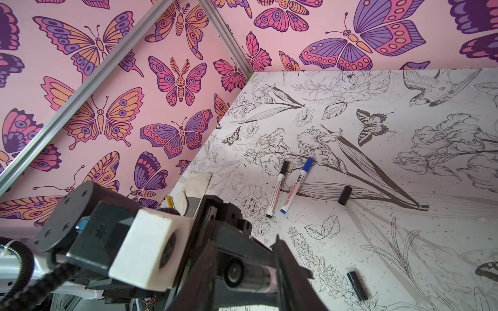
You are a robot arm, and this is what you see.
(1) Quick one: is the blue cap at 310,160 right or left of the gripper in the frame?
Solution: right
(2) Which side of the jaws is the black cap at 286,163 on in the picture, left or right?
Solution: right
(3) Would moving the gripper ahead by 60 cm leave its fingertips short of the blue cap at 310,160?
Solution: no
